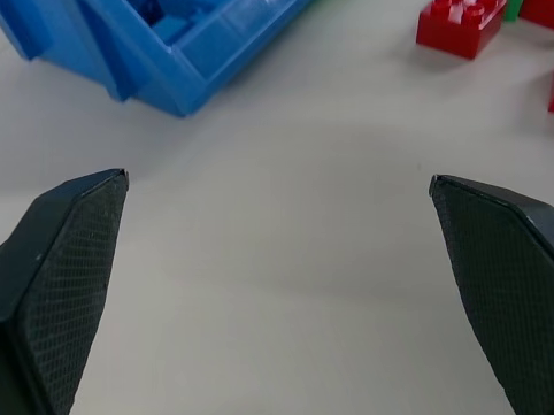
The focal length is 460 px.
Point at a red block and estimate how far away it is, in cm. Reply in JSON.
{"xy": [463, 18], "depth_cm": 21.7}
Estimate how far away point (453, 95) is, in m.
0.21
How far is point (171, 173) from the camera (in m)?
0.21
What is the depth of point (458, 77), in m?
0.22
